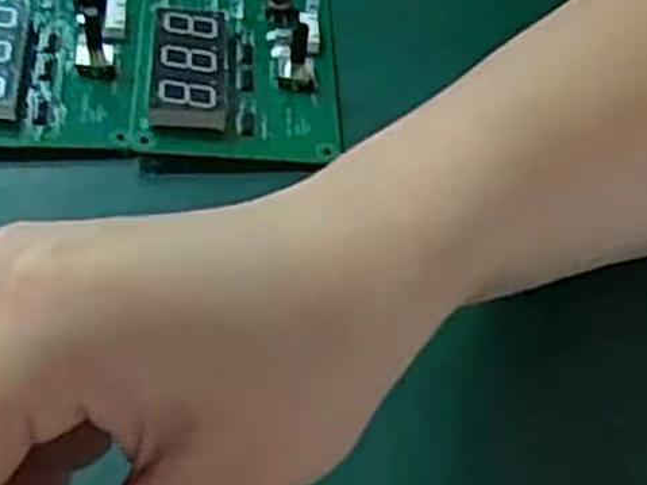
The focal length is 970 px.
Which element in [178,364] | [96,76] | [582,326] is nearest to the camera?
[178,364]

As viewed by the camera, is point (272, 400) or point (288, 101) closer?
point (272, 400)

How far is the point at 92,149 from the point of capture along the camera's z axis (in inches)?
13.82

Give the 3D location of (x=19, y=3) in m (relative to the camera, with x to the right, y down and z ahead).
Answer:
(-0.120, -0.095, 0.387)

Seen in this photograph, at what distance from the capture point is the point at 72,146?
13.84 inches

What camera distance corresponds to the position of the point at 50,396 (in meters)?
0.158

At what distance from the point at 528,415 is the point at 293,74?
0.155 metres

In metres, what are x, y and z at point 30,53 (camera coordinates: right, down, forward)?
(-0.113, -0.073, 0.375)

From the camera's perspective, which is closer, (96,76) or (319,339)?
(319,339)

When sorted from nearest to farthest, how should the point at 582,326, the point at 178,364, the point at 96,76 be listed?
the point at 178,364
the point at 582,326
the point at 96,76

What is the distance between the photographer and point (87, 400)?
160mm

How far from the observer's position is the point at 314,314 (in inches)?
7.13

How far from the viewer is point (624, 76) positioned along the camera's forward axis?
0.890 ft

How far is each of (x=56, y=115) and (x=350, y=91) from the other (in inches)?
7.63

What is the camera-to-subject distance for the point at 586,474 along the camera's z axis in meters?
0.332

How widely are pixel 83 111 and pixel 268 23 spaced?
8.6 cm

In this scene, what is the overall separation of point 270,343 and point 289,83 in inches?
8.47

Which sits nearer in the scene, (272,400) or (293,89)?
(272,400)

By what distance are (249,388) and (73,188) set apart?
0.634ft

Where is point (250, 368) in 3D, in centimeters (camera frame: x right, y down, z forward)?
(-1.3, 2.3, 17.3)

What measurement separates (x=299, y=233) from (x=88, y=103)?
197mm

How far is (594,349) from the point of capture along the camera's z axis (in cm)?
33.4

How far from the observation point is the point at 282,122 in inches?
14.37
